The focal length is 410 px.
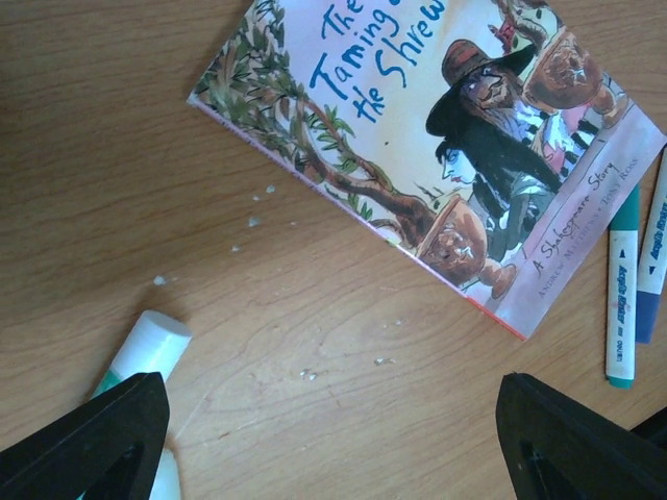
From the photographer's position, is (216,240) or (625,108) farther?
(625,108)

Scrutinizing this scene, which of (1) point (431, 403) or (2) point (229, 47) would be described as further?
(1) point (431, 403)

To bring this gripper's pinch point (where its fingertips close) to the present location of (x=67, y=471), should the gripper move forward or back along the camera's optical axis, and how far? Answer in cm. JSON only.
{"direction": "back", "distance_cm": 2.9}

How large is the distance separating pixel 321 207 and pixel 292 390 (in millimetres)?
80

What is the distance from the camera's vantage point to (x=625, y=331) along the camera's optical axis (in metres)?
0.229

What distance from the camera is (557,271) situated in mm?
209

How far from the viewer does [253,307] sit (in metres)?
0.168

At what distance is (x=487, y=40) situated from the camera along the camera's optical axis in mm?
178

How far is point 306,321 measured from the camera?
176 millimetres

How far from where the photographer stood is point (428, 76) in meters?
0.174

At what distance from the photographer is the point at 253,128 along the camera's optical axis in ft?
0.514

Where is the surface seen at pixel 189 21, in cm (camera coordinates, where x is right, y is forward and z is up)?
(-5.2, 15.0, 8.6)

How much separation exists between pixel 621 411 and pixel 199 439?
248mm

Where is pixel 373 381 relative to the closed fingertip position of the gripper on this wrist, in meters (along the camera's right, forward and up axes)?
(0.020, 0.094, -0.026)

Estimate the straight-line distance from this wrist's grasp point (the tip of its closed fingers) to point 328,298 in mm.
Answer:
84

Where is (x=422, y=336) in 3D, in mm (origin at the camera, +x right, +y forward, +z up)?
(45, 196, -41)

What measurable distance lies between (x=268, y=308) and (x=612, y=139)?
0.189m

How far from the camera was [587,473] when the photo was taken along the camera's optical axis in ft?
0.220

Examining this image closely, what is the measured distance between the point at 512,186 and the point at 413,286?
6.8 cm

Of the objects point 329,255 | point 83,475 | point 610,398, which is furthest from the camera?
point 610,398

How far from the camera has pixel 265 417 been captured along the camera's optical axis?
0.571 feet

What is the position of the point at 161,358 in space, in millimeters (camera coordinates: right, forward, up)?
(-58, 140, -37)

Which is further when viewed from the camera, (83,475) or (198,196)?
(198,196)

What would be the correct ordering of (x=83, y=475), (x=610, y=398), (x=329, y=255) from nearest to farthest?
(x=83, y=475) < (x=329, y=255) < (x=610, y=398)

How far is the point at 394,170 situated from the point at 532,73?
8.1 centimetres

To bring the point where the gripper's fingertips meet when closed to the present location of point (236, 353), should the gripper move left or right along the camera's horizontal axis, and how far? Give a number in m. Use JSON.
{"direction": "left", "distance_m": 0.039}

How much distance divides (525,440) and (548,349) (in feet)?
0.519
